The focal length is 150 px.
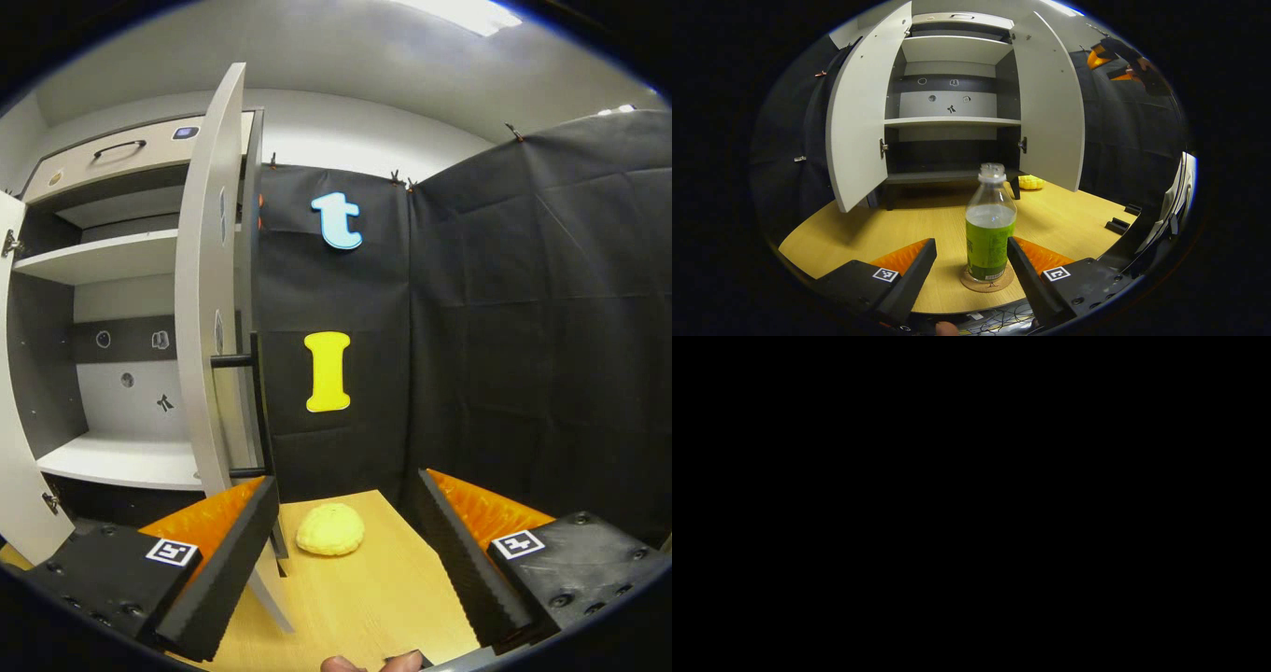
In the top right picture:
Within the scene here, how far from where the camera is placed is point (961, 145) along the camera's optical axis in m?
0.710

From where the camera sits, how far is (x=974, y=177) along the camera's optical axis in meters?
0.495

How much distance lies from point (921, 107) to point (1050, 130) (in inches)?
23.13

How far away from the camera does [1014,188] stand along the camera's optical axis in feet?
1.861

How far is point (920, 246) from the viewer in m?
0.120

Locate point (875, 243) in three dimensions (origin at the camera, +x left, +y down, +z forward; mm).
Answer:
(240, 213, 281)

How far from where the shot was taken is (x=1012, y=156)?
1.890ft

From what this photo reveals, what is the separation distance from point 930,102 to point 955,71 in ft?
0.790

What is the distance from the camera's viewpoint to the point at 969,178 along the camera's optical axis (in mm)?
491

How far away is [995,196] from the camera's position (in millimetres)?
172

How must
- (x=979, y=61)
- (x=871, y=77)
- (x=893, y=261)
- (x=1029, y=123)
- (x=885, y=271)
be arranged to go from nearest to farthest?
(x=885, y=271) → (x=893, y=261) → (x=871, y=77) → (x=1029, y=123) → (x=979, y=61)

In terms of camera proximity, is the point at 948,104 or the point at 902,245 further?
the point at 948,104

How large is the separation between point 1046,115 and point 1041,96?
0.072m

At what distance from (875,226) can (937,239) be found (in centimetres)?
20.5

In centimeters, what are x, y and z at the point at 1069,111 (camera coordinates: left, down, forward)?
(-24.0, -16.3, 28.2)

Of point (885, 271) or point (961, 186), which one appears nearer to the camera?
point (885, 271)

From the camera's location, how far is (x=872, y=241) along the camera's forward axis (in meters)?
0.286

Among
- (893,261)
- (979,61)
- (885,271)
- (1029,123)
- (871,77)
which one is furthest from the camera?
(979,61)

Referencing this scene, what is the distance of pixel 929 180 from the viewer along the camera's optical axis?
456 mm

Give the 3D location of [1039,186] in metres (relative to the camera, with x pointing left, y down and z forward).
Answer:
(-0.325, 0.087, 0.652)

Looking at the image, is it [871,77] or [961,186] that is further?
[961,186]

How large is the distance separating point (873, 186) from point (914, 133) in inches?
15.84

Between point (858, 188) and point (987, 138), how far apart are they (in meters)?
0.628
